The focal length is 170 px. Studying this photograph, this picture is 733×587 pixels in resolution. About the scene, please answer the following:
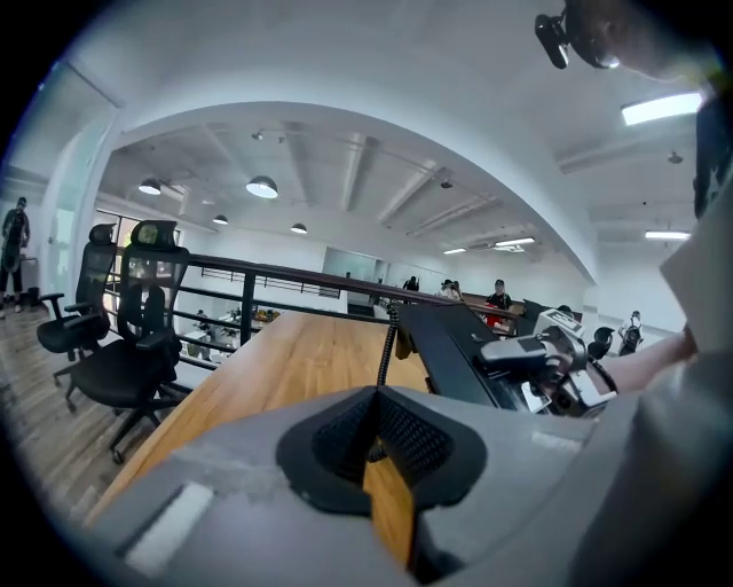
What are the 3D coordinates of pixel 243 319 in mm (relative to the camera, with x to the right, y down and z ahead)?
(-852, 156, 1027)

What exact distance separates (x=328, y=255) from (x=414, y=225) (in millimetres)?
3642

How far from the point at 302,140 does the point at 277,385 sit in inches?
184.28

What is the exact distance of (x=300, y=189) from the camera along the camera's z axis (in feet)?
16.13

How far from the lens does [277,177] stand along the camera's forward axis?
4.29 metres

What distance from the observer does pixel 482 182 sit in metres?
1.44

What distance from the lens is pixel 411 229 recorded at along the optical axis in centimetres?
653.8

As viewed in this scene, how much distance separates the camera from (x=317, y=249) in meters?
6.67

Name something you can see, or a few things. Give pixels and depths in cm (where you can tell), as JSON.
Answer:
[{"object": "telephone", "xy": [459, 350], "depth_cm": 18.8}, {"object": "cord", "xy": [388, 344]}]

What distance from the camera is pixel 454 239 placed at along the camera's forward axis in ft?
21.08

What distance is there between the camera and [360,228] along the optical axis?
6.79m

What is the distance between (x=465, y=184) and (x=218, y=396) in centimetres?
468.2

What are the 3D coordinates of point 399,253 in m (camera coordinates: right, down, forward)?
(1.287, -1.786, 7.085)

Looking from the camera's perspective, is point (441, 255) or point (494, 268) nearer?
point (494, 268)

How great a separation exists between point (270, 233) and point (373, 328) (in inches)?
277.48

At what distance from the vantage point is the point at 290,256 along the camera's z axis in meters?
6.44

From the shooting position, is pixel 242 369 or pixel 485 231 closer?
pixel 242 369
